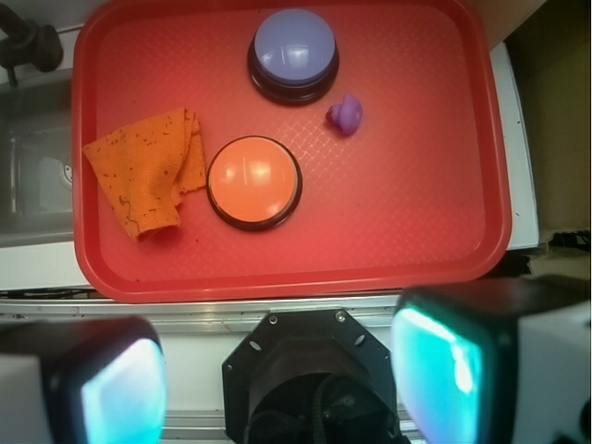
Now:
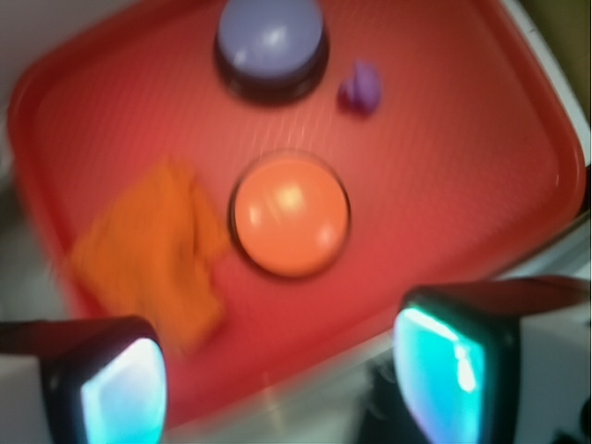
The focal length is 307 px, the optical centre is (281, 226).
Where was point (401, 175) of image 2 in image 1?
[350, 191]
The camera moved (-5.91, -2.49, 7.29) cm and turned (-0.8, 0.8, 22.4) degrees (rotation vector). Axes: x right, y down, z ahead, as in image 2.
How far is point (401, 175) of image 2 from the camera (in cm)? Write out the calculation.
In image 1: (350, 191)
Lens distortion: small
With the camera's turn undone = (350, 191) rotated by (0.8, -0.8, -22.4) degrees = (326, 164)
Parallax in x = 326 - 401 = -75 px
Pixels from centre = 326 - 281 = 45 px
Depth = (focal length × move right - pixels from centre × move ahead) / parallax = (307 × (-5.91) - 45 × 7.29) / (-75) = (-1814.37 - 328.05) / (-75) = -2142.42 / (-75) = 28.6 cm
